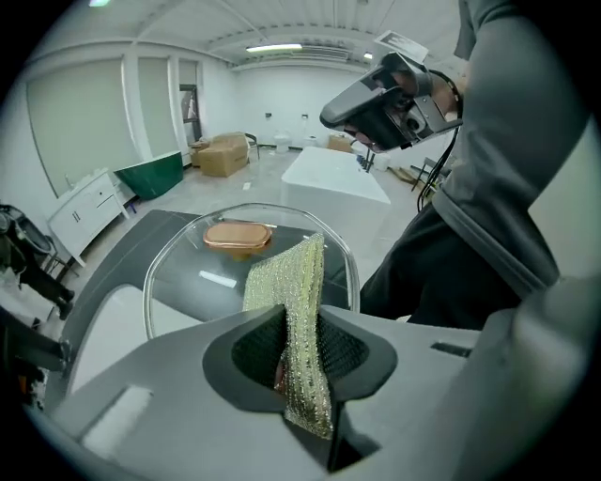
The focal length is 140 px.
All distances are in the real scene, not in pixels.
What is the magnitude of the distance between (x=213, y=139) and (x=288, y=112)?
8.515ft

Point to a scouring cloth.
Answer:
[293,283]

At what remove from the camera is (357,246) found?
1.164 metres

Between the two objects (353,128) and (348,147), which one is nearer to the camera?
(353,128)

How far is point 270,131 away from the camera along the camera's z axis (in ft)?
12.610

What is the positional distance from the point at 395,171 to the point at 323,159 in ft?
11.290

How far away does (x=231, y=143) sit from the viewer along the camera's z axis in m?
2.175

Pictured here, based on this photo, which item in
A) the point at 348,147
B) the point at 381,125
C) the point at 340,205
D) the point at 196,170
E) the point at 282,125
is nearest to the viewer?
the point at 381,125

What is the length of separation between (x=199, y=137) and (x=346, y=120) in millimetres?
4580

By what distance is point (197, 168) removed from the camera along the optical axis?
8.343 feet

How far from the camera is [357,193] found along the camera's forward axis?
2.831ft

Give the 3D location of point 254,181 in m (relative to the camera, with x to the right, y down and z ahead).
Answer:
(-0.728, -0.916, 2.171)

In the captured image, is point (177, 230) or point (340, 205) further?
point (340, 205)

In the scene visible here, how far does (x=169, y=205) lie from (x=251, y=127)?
3843 mm

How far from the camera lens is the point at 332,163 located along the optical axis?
1.329 meters

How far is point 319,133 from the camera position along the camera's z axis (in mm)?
3678

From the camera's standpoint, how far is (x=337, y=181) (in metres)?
0.972

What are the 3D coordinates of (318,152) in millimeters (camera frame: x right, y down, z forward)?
(258, -1095, 1652)
